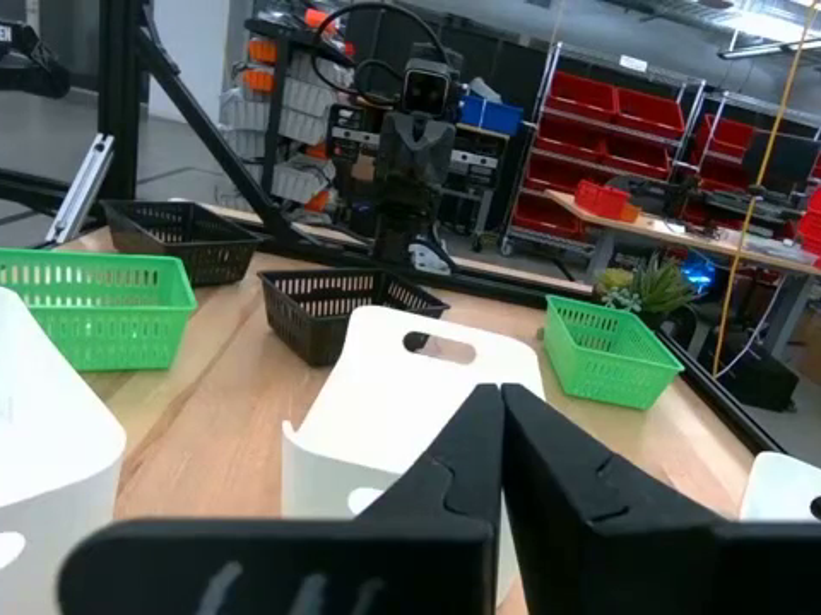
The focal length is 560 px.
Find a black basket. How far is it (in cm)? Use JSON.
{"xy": [199, 245], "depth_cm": 53.5}
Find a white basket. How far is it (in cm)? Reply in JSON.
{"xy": [9, 436], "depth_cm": 31.6}
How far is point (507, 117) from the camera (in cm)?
380.5
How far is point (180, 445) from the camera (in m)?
0.345
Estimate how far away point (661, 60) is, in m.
4.214
